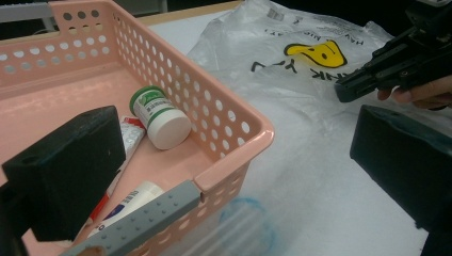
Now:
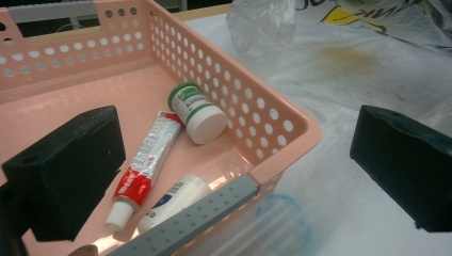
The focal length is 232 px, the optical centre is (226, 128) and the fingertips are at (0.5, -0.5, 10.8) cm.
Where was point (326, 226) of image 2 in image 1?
[291, 228]
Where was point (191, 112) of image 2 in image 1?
[151, 117]
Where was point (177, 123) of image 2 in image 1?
[140, 128]
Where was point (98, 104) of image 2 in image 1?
[70, 108]
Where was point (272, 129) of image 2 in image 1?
[231, 131]
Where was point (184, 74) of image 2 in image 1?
[149, 77]
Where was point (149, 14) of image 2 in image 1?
[112, 17]
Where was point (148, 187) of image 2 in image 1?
[106, 197]
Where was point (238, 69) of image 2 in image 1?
[196, 71]
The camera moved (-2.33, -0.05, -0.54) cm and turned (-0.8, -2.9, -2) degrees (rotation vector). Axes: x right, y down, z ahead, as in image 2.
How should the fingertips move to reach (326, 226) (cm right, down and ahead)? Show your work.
In image 1: (291, 228)
Lens distortion: small
Corrected for the turn = (291, 228) rotated by (0.8, 2.9, 2) degrees = (300, 228)
Disparity in x = 300 − 326 = -26 px
Pixels from centre = 300 − 226 = 74 px
Depth = (focal length × move right − pixels from centre × move ahead) / disparity = (232 × (-2.33) − 74 × (-0.54)) / (-26) = (-540.56 − (-39.96)) / (-26) = -500.6 / (-26) = 19.3 cm
Right of the camera = (x − centre x) × depth / focal length = (326 − 226) × 19.3 / 232 = 8.3 cm
Down from the camera = (y − centre y) × depth / focal length = (226 − 128) × 19.3 / 232 = 8.2 cm
Offset = (right, down, depth) − fingertips = (8.3, 8.2, 19.3) − (0.5, -0.5, 10.8) = (7.8, 8.7, 8.5) cm
If I closed now, would that point be between the fingertips? no
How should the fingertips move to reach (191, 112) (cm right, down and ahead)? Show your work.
In image 1: (151, 117)
Lens distortion: small
Corrected for the turn = (151, 117) rotated by (0.8, 2.9, 2) degrees = (164, 112)
Disparity in x = 164 − 191 = -27 px
Pixels from centre = 164 − 226 = -62 px
Depth = (focal length × move right − pixels from centre × move ahead) / disparity = (232 × (-2.33) − (-62) × (-0.54)) / (-27) = (-540.56 − 33.48) / (-27) = -574.04 / (-27) = 21.3 cm
Right of the camera = (x − centre x) × depth / focal length = (191 − 226) × 21.3 / 232 = -3.2 cm
Down from the camera = (y − centre y) × depth / focal length = (112 − 128) × 21.3 / 232 = -1.5 cm
Offset = (right, down, depth) − fingertips = (-3.2, -1.5, 21.3) − (0.5, -0.5, 10.8) = (-3.7, -1.0, 10.5) cm
If I closed now, would that point be between the fingertips? no
